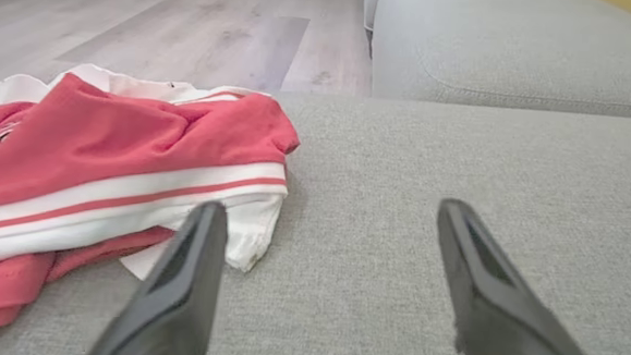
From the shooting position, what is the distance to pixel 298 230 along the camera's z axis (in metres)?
0.281

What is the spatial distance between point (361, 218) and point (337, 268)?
4.4 cm

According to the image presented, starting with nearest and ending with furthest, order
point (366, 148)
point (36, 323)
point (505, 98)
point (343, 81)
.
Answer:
point (36, 323)
point (366, 148)
point (505, 98)
point (343, 81)

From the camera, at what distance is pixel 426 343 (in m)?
0.222

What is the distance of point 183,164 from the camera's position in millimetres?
249

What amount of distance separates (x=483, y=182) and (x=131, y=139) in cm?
21.0

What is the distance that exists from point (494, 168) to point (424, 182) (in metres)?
0.056

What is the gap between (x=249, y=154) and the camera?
0.896ft

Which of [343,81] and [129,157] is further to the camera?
[343,81]

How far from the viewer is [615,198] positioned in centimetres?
32.3

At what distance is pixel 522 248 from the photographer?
276mm

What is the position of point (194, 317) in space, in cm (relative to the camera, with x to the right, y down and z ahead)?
(-1.9, 2.2, 8.3)

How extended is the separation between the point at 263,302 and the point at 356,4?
278.5cm

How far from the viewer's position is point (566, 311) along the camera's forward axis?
0.240 m

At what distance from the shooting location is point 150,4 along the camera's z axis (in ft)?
8.074

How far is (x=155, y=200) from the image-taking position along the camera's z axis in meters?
0.243

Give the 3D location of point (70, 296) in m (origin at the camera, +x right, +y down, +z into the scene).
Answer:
(-0.107, 0.052, 0.235)

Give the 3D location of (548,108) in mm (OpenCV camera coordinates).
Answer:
(297, -88, 669)

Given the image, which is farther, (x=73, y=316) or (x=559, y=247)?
(x=559, y=247)

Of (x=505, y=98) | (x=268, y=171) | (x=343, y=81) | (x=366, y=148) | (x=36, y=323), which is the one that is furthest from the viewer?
(x=343, y=81)

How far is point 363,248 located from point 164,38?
1896mm

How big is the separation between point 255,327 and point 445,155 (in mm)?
198

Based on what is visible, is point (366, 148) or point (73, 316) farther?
point (366, 148)
